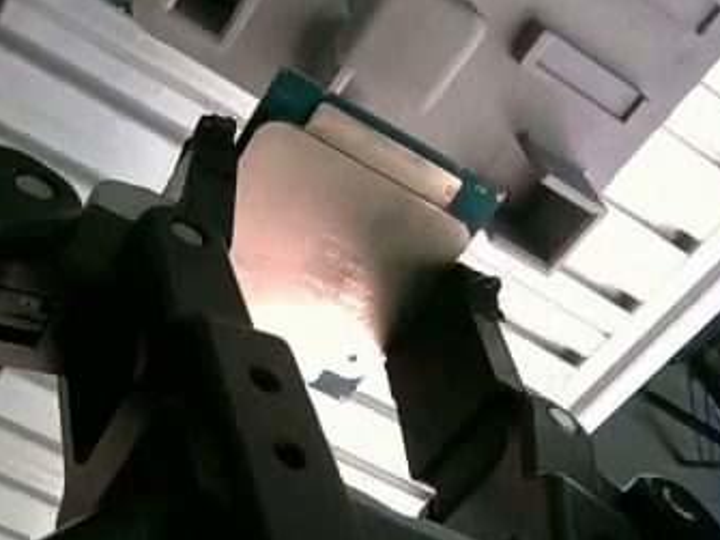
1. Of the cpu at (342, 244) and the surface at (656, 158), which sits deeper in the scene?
surface at (656, 158)
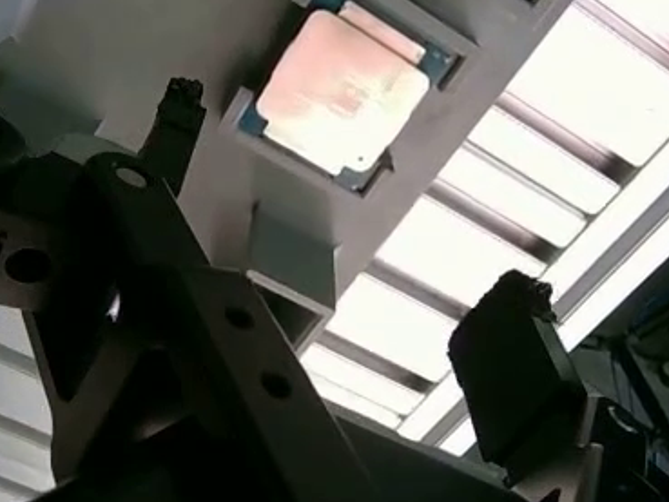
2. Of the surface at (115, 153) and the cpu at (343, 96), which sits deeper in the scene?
cpu at (343, 96)
